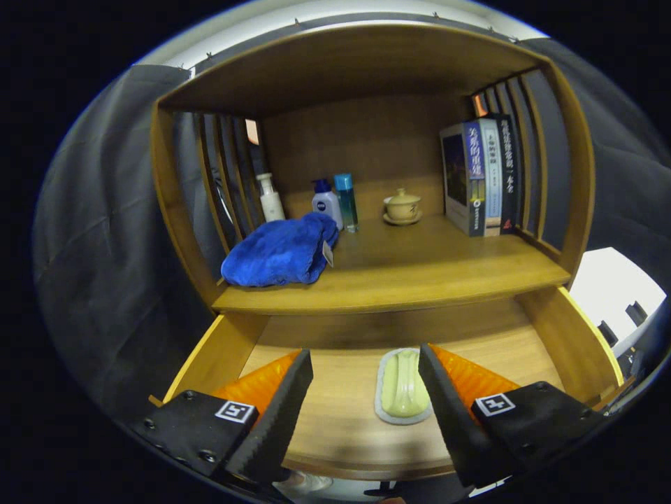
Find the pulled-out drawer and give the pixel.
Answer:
(560, 342)

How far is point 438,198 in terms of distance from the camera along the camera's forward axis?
1.789ft

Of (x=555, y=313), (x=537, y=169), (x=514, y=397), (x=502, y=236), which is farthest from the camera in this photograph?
(x=502, y=236)

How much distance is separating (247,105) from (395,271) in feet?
1.640

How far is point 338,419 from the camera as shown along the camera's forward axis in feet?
0.735

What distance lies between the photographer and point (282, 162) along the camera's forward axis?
569 mm

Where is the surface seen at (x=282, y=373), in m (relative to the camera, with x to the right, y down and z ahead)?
(-0.032, 0.077, 0.109)

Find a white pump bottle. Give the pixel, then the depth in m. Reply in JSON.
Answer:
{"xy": [271, 197], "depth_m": 0.512}

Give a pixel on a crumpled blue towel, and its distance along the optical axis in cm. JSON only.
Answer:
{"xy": [277, 253], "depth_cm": 34.6}

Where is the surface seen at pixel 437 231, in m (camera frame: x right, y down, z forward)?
(0.216, -0.052, 0.451)

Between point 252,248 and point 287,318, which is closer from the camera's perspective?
point 252,248

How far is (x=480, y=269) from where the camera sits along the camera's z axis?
0.281 m

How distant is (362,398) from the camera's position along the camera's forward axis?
25.3 centimetres

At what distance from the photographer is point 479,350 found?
27.4 cm

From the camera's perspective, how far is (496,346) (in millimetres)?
267

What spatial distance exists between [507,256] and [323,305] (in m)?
0.299

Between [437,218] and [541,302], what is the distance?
1.128ft

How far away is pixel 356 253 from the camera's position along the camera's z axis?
0.418m

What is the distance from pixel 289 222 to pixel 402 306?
31.3 centimetres

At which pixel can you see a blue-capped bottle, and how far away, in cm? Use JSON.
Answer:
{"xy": [327, 204], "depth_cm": 51.6}

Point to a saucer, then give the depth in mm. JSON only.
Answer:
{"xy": [402, 222], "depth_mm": 502}

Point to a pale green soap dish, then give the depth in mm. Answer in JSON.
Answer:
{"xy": [402, 395], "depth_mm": 210}

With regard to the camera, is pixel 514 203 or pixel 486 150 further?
pixel 514 203
